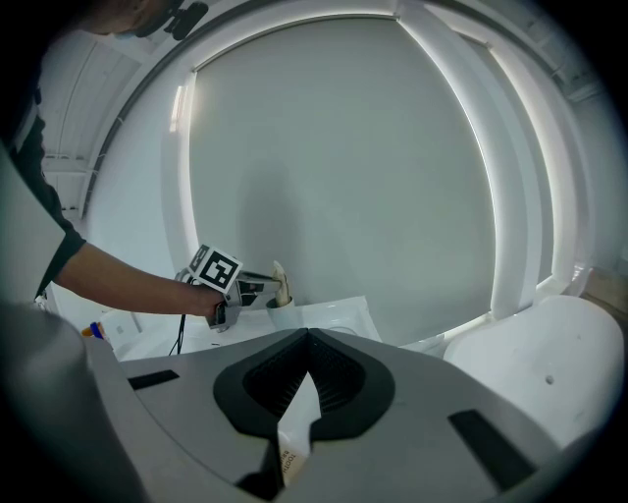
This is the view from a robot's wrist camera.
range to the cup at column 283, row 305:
0.366 m
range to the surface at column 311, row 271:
0.583 m
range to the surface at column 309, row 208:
0.542 m
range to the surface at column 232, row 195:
0.570 m
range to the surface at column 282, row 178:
0.534 m
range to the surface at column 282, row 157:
0.520 m
